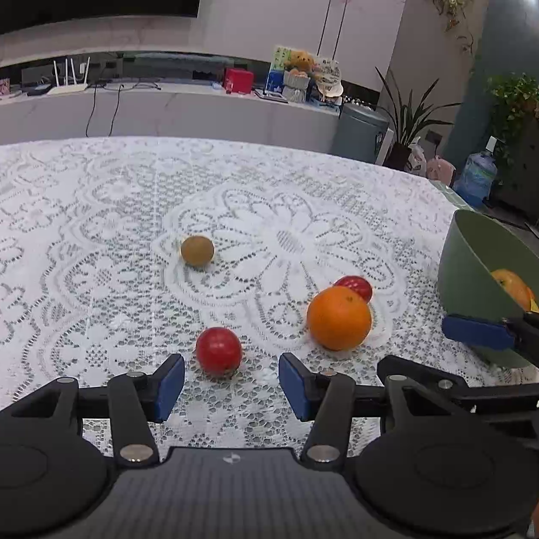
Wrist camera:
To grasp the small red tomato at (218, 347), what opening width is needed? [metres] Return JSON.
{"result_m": 0.028}

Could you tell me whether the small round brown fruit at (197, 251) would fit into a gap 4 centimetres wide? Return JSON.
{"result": true}

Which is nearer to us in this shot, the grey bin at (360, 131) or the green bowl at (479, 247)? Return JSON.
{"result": "green bowl"}

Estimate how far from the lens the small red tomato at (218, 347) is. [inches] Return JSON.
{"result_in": 7.4}

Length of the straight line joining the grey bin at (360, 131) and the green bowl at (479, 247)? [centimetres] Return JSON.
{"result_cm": 126.2}

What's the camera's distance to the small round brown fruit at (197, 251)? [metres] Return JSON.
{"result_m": 0.257}

